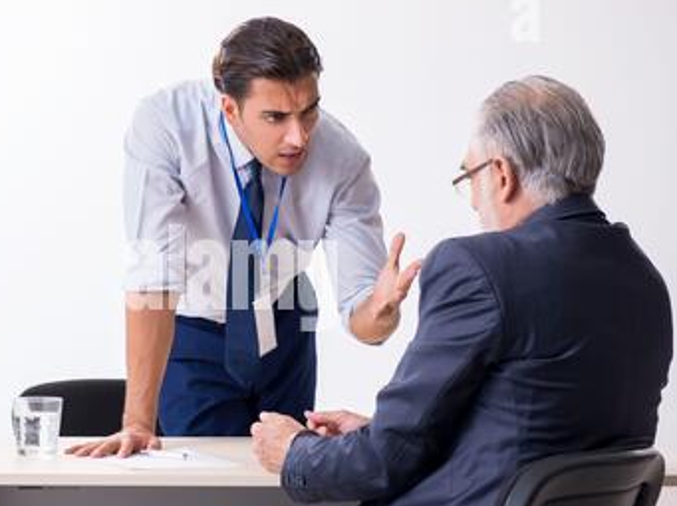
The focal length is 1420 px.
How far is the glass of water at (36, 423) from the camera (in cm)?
245.1
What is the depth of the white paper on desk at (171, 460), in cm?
235.7
